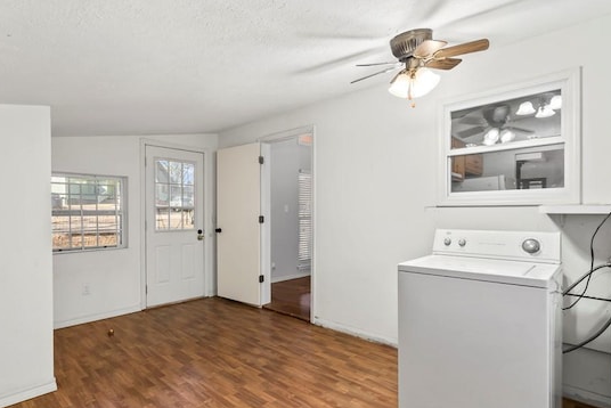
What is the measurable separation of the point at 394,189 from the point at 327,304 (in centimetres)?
135

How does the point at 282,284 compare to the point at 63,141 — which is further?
the point at 282,284

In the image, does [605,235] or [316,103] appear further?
[316,103]

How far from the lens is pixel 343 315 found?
3.30m

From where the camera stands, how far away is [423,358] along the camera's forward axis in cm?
182

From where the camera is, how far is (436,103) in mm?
2719

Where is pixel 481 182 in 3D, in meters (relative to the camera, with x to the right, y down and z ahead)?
(1.28, -0.15, 2.54)

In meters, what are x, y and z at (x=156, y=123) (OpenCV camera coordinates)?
(-1.51, -0.81, 3.45)

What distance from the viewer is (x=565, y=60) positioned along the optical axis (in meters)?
2.19

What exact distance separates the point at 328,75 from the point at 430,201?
1254 millimetres

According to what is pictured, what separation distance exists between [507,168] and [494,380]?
57.2 inches

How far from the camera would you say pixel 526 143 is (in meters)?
2.34

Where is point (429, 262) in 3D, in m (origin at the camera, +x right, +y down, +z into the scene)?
(0.73, 0.35, 2.04)

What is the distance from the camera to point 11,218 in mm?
2113

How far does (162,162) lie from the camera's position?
14.1ft

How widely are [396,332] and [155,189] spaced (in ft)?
10.5

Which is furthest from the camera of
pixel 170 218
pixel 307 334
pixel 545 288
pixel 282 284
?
pixel 282 284

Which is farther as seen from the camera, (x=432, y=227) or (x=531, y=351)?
(x=432, y=227)

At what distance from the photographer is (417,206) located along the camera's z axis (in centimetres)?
280

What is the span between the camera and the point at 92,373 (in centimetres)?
245

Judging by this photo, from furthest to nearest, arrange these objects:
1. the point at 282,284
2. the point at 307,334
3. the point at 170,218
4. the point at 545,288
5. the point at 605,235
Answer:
the point at 282,284 > the point at 170,218 > the point at 307,334 > the point at 605,235 > the point at 545,288

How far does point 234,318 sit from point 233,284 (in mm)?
726

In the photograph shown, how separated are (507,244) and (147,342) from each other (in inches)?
119
